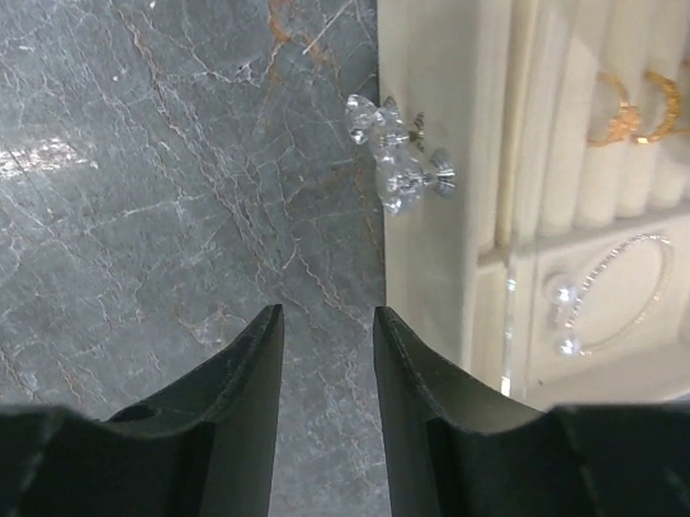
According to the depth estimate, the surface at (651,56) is 14.2 cm from the camera.
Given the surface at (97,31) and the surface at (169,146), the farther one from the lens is the surface at (169,146).
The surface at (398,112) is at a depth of 18.3 cm.
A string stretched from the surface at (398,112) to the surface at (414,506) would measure 13.9 cm.
